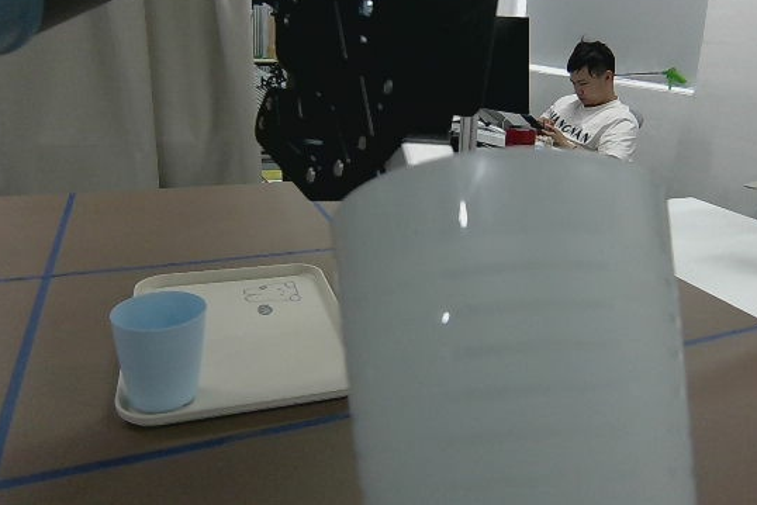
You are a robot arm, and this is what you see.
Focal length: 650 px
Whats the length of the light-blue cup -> 0.105 m
